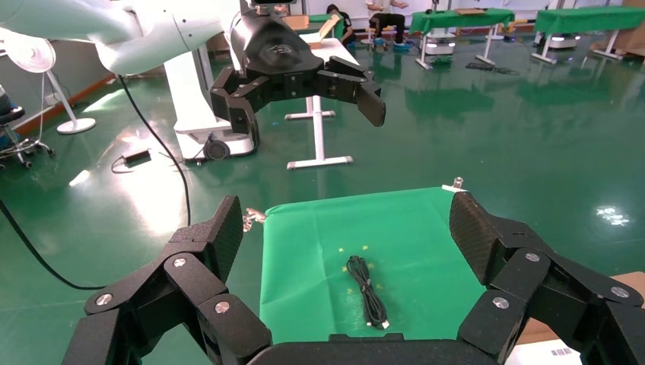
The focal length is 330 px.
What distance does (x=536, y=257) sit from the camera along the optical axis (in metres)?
0.099

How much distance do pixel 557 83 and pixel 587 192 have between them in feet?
7.346

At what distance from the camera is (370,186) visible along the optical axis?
2107mm

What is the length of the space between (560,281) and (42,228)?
8.161 feet

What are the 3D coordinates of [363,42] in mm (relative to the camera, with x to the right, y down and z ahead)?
(619, -2262, 5221)

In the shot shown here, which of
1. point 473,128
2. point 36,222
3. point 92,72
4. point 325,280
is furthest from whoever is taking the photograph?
point 92,72

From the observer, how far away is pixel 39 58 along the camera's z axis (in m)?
2.496

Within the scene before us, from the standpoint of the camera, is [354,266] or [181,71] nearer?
[354,266]

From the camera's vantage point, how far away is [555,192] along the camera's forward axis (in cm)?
198.2

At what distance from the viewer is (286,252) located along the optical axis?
0.870m

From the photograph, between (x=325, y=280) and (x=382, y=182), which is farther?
(x=382, y=182)

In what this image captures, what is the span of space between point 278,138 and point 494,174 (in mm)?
1617

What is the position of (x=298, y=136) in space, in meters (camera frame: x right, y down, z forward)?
(-0.216, -0.410, 2.741)

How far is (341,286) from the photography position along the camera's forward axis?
771 millimetres

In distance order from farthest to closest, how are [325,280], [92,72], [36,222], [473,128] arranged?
[92,72] → [473,128] → [36,222] → [325,280]

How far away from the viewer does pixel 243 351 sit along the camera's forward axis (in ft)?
0.231

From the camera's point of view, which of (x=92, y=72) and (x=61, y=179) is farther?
(x=92, y=72)

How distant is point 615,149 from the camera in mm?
2375

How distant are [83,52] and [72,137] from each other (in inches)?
62.07

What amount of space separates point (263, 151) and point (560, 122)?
247.6 centimetres

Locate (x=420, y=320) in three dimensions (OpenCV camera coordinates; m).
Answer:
(0.197, 0.277, 0.681)

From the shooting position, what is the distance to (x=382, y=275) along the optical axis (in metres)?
0.791

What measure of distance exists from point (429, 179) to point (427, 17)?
8.016ft
